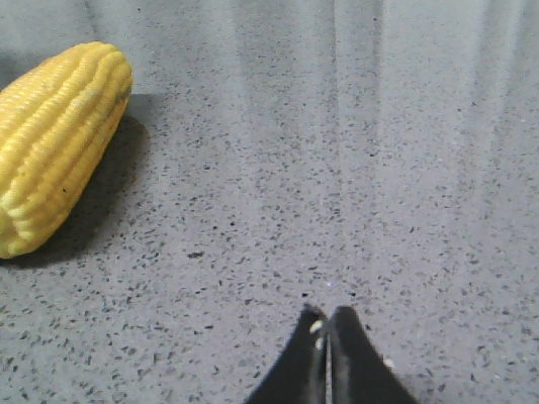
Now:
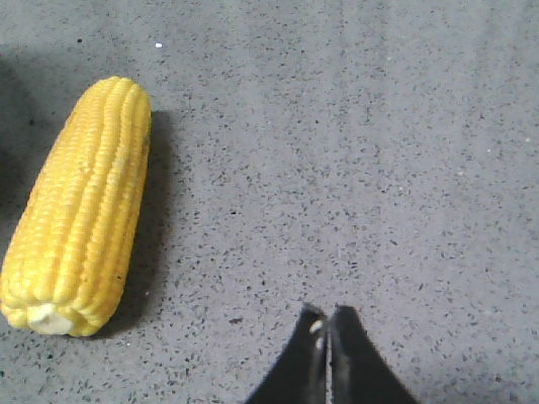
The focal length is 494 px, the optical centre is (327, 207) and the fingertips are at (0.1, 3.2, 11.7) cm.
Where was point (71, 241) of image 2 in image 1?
[15, 136]
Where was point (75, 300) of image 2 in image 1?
[6, 193]
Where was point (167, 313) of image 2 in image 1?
[115, 247]
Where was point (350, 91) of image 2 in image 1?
[340, 85]
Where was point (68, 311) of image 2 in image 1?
out of view
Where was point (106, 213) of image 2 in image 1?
[63, 127]
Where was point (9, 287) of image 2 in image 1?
out of view
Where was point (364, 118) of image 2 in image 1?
[353, 103]
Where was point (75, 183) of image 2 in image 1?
[34, 95]
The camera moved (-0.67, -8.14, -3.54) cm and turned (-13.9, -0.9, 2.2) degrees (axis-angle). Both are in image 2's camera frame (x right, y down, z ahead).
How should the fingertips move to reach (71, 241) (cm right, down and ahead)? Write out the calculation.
Match in image 1: (15, 136)
Lens distortion: small
With the camera's turn undone = (15, 136) rotated by (13.9, 0.9, -2.2) degrees = (1, 21)
Shift in y = 21 - 241 = -220 px
Pixels from centre = 21 - 207 = -186 px
Depth = (focal length × move down - pixels from centre × move ahead) / shift = (494 × (-8.14) - (-186) × (-3.54)) / (-220) = (-4021.16 - 658.44) / (-220) = -4679.6 / (-220) = 21.3 cm
Right of the camera ≈ -10.9 cm
Down from the camera ≈ 1.4 cm
From the fingertips = (right, down, depth) - fingertips = (-10.9, 1.4, 21.3) - (0.1, 3.2, 11.7) = (-11.0, -1.8, 9.6) cm
Between the fingers? no
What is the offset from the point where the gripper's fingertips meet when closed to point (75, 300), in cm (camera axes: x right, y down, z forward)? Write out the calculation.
Match in image 1: (6, 193)
Lens distortion: small
With the camera's turn undone = (6, 193) rotated by (13.9, 0.9, -2.2) degrees = (4, 83)
Shift in y = 83 - 300 = -217 px
Pixels from centre = 83 - 207 = -124 px
Depth = (focal length × move down - pixels from centre × move ahead) / shift = (494 × (-8.14) - (-124) × (-3.54)) / (-217) = (-4021.16 - 438.96) / (-217) = -4460.12 / (-217) = 20.6 cm
Right of the camera = (x - centre x) × depth / focal length = (75 - 327) × 20.6 / 494 = -10.5 cm
Down from the camera = (y - centre y) × depth / focal length = (300 - 207) × 20.6 / 494 = 3.9 cm
From the fingertips = (right, down, depth) - fingertips = (-10.5, 3.9, 20.6) - (0.1, 3.2, 11.7) = (-10.6, 0.7, 8.9) cm
Between the fingers? no
